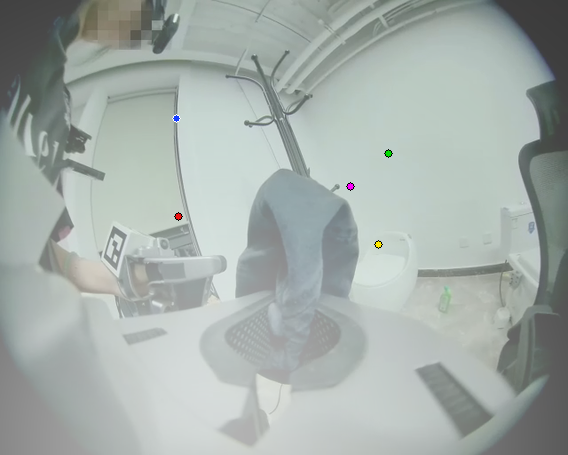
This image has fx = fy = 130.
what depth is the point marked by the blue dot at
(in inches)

28.0

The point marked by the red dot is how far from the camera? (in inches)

34.3

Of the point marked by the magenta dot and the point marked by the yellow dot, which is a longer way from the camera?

point marked by the magenta dot

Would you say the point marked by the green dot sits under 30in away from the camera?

Nope.

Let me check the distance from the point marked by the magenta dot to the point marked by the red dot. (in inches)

68.4

